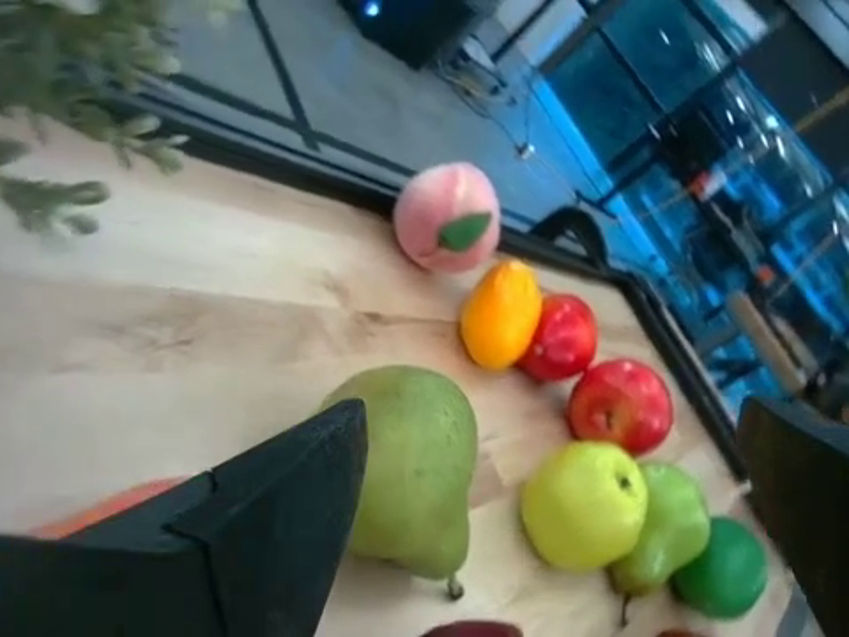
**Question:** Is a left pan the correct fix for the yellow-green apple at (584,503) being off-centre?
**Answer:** no

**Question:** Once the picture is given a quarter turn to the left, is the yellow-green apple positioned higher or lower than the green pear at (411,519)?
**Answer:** higher

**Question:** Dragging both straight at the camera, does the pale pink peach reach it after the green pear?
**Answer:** yes

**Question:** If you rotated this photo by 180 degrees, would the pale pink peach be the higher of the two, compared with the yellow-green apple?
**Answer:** no

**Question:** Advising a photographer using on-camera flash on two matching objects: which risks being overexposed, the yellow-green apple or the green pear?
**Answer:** the green pear

